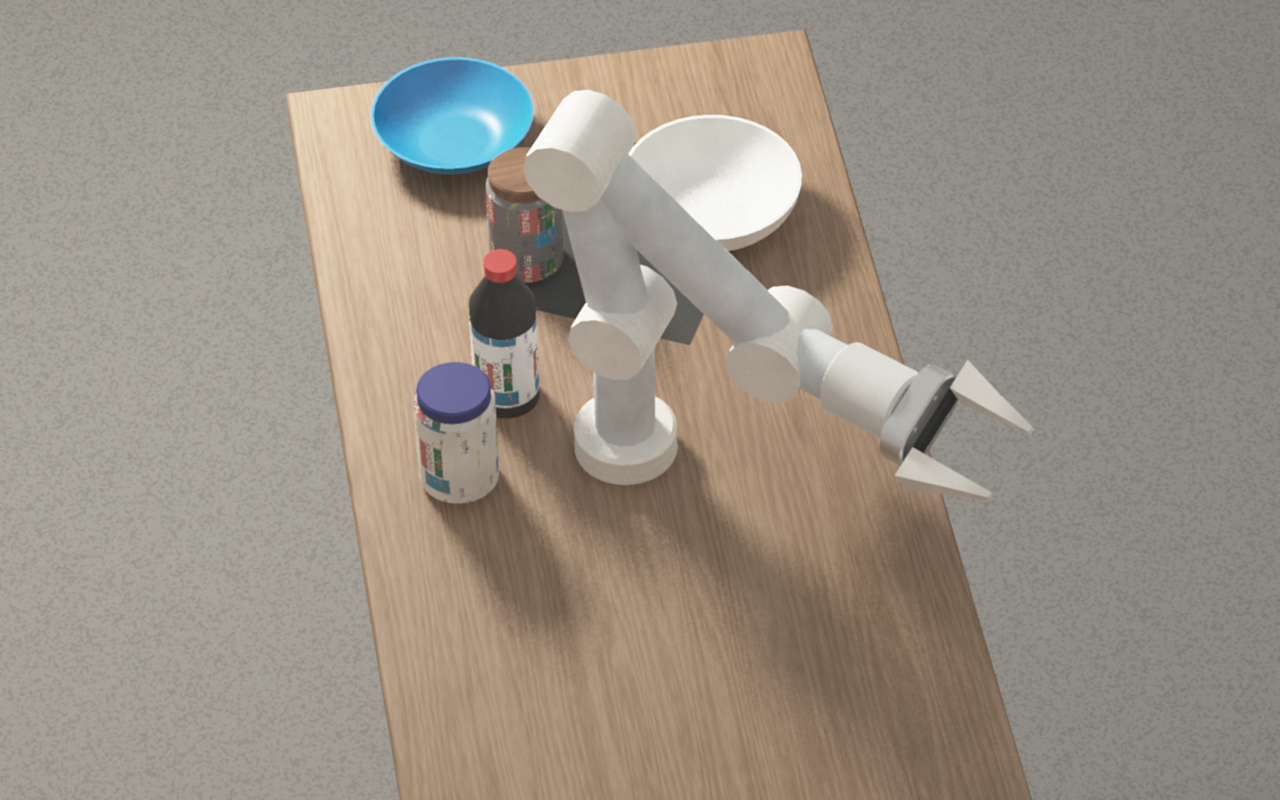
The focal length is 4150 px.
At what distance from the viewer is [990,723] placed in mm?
3662

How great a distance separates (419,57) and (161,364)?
64.3cm

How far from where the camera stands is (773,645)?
12.230 ft

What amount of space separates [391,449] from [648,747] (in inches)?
17.03

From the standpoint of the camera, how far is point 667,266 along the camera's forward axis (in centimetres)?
369.8

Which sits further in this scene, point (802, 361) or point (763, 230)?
point (763, 230)

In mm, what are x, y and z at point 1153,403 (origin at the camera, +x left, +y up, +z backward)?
(-634, -4, -5130)

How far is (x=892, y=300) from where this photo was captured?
5260 mm

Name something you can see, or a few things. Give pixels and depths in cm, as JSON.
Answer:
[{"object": "bowl", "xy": [451, 114], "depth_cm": 420.9}]

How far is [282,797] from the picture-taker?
4730mm

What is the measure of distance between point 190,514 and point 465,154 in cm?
101.3

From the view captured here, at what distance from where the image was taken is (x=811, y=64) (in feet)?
13.970

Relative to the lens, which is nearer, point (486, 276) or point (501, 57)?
point (486, 276)

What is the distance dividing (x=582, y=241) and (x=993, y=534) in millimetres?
1429

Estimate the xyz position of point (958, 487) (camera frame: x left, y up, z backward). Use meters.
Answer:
(-0.282, -0.078, -3.683)

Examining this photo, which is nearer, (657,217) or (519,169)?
(657,217)

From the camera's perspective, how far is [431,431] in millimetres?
3780

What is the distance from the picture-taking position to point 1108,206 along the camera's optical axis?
5371 mm
